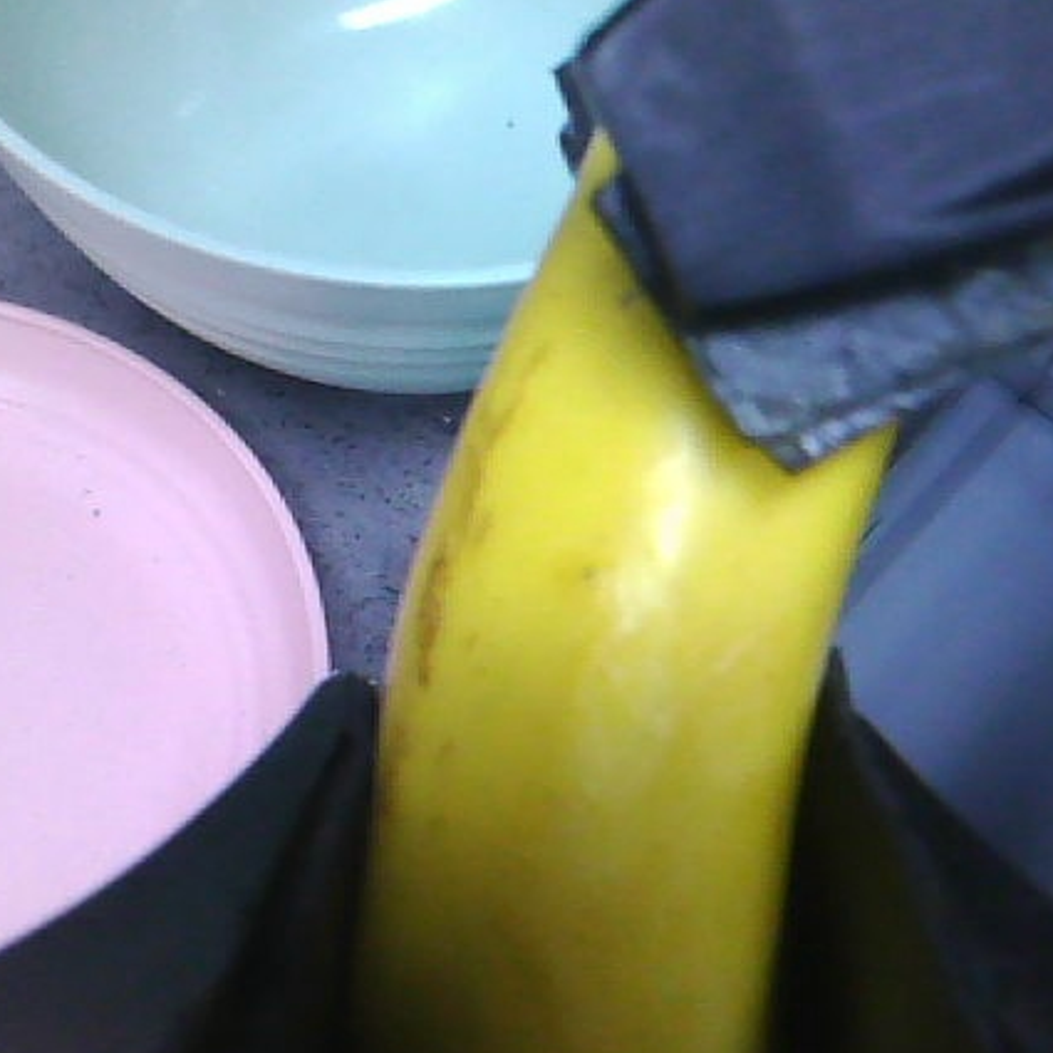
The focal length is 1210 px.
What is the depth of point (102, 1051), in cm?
6.4
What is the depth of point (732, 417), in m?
0.100
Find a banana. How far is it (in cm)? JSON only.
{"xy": [628, 590], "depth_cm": 9.9}
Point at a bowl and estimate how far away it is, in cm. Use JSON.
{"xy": [308, 159], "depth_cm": 32.6}
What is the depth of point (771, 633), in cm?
10.4
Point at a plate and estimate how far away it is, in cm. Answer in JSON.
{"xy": [65, 603], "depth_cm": 26.8}
